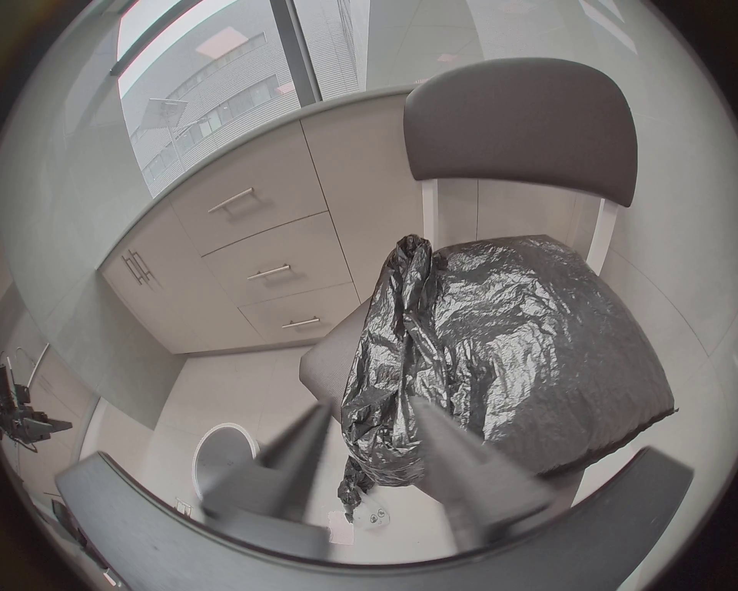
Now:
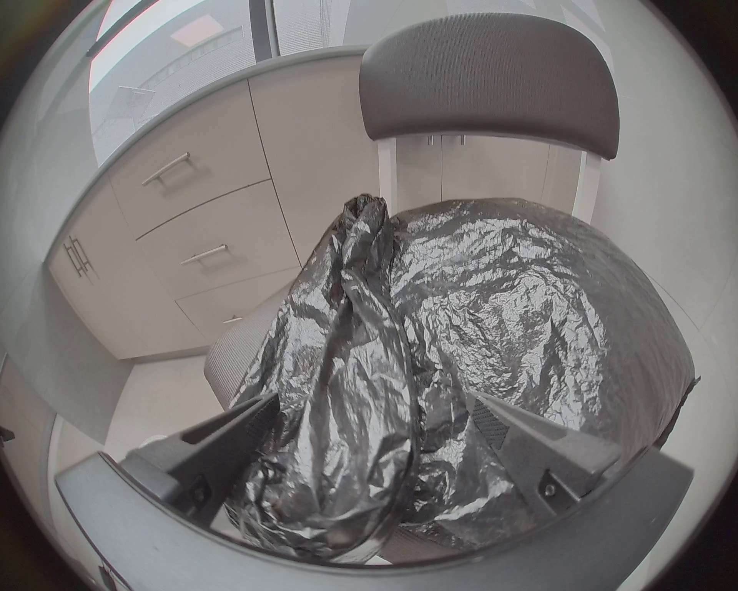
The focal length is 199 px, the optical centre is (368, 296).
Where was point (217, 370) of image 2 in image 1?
[315, 377]
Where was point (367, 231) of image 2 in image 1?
[418, 278]
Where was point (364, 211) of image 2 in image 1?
[415, 257]
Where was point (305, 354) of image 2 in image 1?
[383, 369]
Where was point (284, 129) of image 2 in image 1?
[338, 168]
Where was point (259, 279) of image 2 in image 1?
[316, 291]
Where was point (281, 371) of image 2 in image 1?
[368, 380]
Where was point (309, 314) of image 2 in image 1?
[383, 343]
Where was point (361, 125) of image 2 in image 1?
[407, 166]
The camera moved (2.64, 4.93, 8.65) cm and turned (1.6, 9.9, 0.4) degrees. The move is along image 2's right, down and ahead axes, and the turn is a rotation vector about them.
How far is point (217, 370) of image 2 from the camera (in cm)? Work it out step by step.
In image 1: (315, 377)
Lens distortion: too large to triangulate
Depth ≈ 15.3 cm
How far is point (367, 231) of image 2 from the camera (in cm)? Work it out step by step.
In image 1: (418, 278)
Lens distortion: small
With the camera's turn undone = (418, 278) rotated by (-1.6, -9.9, -0.4) degrees = (382, 284)
Disparity in y = 284 - 231 = 53 px
Pixels from centre = 284 - 296 = -12 px
Depth = (focal length * move down - pixels from centre * move ahead) / disparity = (199 * 4.93 - (-12) * 8.65) / 53 = (981.07 - (-103.8)) / 53 = 1084.87 / 53 = 20.5 cm
